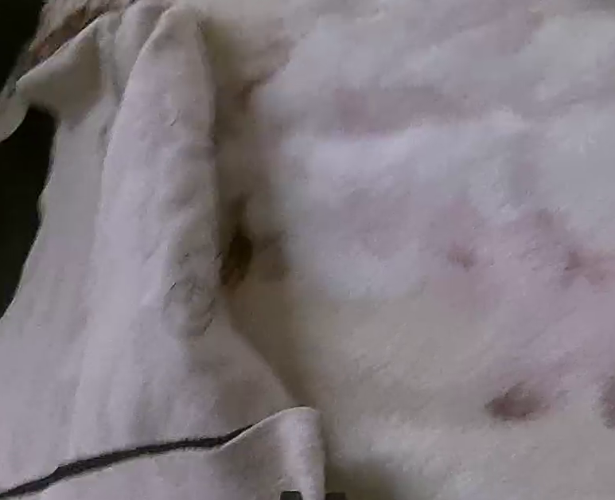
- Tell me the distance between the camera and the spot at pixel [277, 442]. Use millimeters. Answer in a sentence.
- The z-distance from the camera to the spot at pixel [277, 442] is 120 millimeters.
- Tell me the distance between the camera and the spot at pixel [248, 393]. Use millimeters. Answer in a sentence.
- The z-distance from the camera to the spot at pixel [248, 393] is 138 millimeters.
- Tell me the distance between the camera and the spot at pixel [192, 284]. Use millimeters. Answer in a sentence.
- The z-distance from the camera to the spot at pixel [192, 284] is 148 millimeters.
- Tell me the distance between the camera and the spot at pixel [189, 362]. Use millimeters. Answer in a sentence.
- The z-distance from the camera to the spot at pixel [189, 362] is 140 millimeters.
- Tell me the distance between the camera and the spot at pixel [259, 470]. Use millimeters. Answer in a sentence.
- The z-distance from the camera to the spot at pixel [259, 470] is 120 millimeters.
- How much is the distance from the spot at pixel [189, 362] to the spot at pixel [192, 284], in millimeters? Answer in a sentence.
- The straight-line distance between the spot at pixel [189, 362] and the spot at pixel [192, 284] is 24 millimeters.
